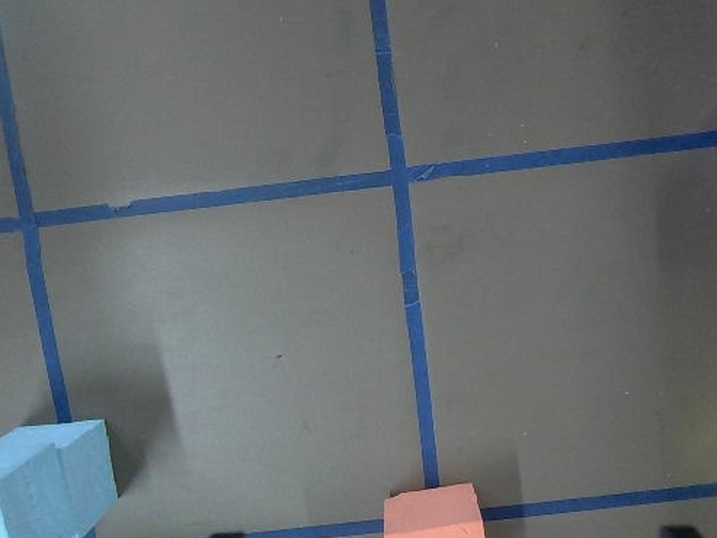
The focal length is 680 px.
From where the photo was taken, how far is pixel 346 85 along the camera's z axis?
43.8cm

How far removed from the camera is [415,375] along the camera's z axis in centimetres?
45.6

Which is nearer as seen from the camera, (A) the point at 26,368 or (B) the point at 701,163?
(B) the point at 701,163

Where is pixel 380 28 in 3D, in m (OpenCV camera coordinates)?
(0.014, -0.151, 0.432)

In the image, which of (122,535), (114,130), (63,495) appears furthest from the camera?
(122,535)

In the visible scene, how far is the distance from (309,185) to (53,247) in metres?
0.176

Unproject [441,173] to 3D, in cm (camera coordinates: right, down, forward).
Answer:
(5.4, -6.2, 44.0)

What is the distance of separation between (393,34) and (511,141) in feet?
0.330

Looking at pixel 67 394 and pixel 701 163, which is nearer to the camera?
pixel 701 163

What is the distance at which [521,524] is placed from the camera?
46.3 cm

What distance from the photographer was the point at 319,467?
46.8 cm

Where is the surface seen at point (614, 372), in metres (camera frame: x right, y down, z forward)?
(0.174, 0.070, 0.447)

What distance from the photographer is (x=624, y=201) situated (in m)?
0.434

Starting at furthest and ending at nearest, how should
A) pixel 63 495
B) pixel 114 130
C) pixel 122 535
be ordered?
pixel 122 535 > pixel 114 130 > pixel 63 495

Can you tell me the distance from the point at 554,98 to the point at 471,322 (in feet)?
0.505

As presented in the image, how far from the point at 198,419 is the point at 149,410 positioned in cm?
3.4

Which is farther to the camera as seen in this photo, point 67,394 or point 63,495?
point 67,394

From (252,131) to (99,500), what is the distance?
0.264 m

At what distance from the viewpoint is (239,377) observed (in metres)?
0.464

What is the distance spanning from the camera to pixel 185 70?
0.443 metres

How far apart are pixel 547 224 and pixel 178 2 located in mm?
273

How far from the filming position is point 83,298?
1.525ft

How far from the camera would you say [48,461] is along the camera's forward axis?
410mm
